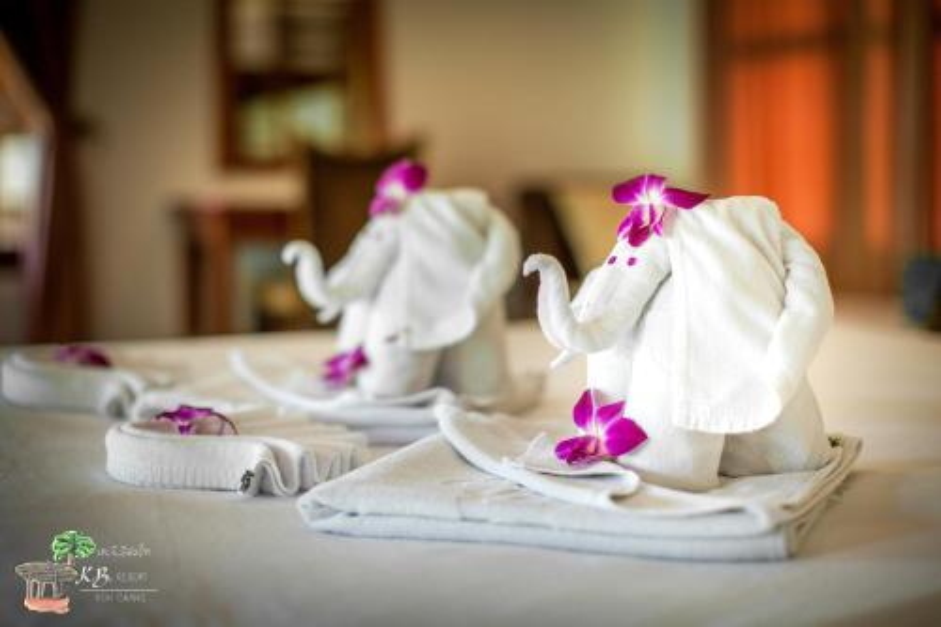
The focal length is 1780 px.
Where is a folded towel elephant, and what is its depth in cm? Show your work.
Pixel: (704, 341)
Endpoints: (625, 240), (798, 469)
Span in pixels = √((798 - 625)² + (469 - 240)²) = 287 px
Actual span ≈ 22.9 cm
Depth = focal length · actual span / span in pixels = 1780 · 22.9 / 287 = 142.0 cm
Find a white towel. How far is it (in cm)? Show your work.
Pixel: (565, 514)
Endpoints: (309, 492), (817, 514)
Span in pixels = √((817 - 309)² + (514 - 492)²) = 508 px
Actual span ≈ 38.5 cm
Depth = focal length · actual span / span in pixels = 1780 · 38.5 / 508 = 134.9 cm
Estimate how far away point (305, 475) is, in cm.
148.1
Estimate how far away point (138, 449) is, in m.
1.50
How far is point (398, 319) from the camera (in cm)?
187.3
